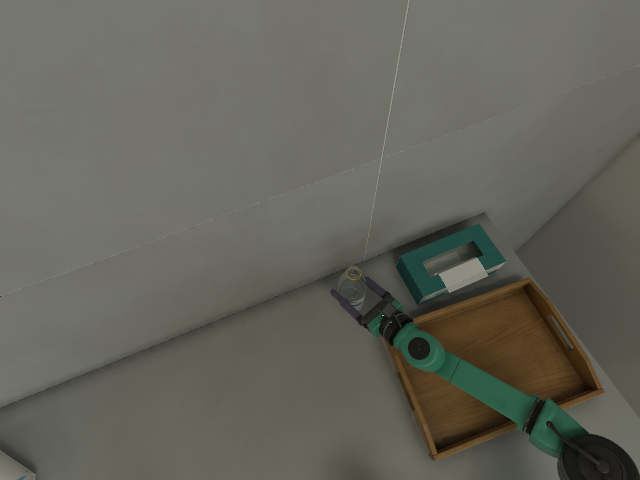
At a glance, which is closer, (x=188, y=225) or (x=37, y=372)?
(x=188, y=225)

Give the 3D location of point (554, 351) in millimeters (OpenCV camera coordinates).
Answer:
(552, 262, 836)

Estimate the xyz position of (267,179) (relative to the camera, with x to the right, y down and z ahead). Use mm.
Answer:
(-78, -90, 527)

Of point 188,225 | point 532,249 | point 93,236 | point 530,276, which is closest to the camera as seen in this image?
point 93,236

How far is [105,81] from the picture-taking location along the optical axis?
1.061 ft

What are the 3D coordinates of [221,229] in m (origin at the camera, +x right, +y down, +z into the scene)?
(-0.163, -0.017, 0.588)

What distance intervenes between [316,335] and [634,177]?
103.4 centimetres

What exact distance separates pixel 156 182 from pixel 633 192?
129.8 cm

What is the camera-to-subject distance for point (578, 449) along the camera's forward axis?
510 mm

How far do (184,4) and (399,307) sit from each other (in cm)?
61.4

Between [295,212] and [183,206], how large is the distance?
198mm

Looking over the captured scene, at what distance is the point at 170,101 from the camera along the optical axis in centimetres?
36.4

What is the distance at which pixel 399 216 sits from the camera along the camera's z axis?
2.698 feet

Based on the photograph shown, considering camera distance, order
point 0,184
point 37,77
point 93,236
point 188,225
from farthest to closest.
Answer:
point 188,225, point 93,236, point 0,184, point 37,77

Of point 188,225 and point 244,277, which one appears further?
point 244,277

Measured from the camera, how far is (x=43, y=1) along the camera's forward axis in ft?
0.854

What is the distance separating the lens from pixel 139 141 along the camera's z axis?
38.9 centimetres

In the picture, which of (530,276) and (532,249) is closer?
(530,276)

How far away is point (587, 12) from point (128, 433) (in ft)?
3.756

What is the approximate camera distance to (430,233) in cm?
100.0

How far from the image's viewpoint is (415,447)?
0.766 metres

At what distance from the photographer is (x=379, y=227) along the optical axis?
2.722 feet

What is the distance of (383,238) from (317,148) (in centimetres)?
43.5
